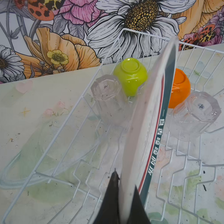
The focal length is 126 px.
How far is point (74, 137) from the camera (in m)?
0.324
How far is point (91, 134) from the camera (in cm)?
33.6
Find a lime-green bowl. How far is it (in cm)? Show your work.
Location: (130, 76)
Edges: (123, 61), (138, 86)
Span in the image = √((138 − 123)² + (86 − 61)²) = 29 px
True span ≈ 7.9 cm
Depth = focal length × true span ÷ span in the image = 126 × 7.9 ÷ 29 = 34.3 cm
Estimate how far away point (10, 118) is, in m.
0.356
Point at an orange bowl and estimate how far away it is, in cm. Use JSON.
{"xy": [179, 89], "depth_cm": 31.1}
